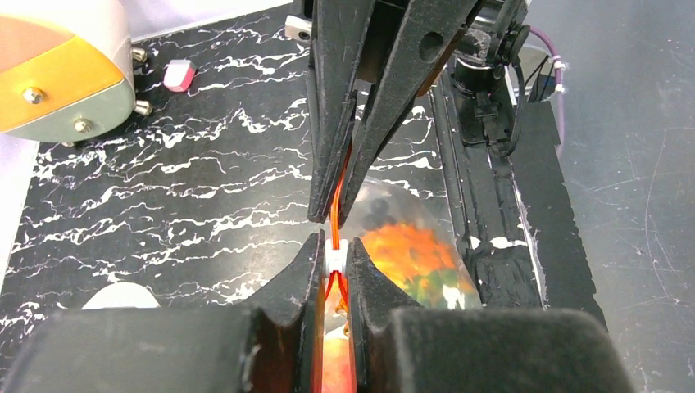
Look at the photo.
What's the distance from my viewpoint to the point at (x=403, y=104)? In millimeters, please. Tell me briefly. -> 126 millimeters, roughly.
So how far away from us is the red zipper at (x=337, y=196) in this picture? In millimeters, please. Tell me briefly. -> Depth: 145 millimeters.
Work out how far the point at (x=56, y=230) is from the camera's viewpoint. In millimeters, please. Tell me briefly. -> It's about 570 millimeters away.
Depth of the point at (x=489, y=48) from the viewer? In millimeters, please. Tell me briefly. -> The depth is 369 millimeters.
For my depth test, please say which of the point at (x=639, y=126) and the point at (x=200, y=113) is the farther object. Tell me briefly. -> Farther: the point at (x=200, y=113)
need distance the point at (x=56, y=230) to the red zipper at (x=337, y=196)
In millimeters, please. Tell me briefly. -> Estimated: 631 millimeters.
